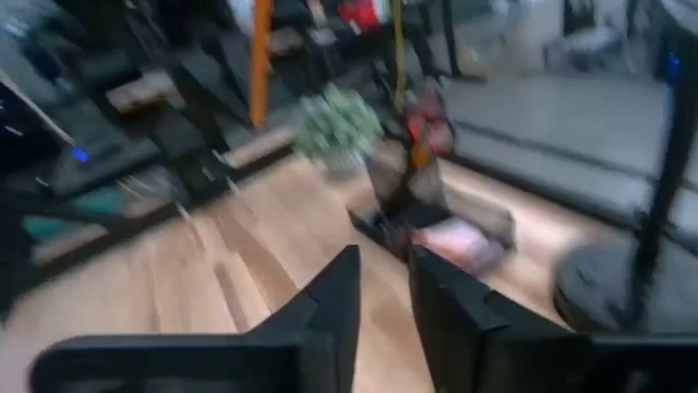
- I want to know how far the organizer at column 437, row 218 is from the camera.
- 46.4 cm
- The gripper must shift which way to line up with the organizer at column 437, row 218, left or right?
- right
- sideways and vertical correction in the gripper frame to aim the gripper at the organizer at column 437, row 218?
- right by 9.7 cm, down by 13.4 cm
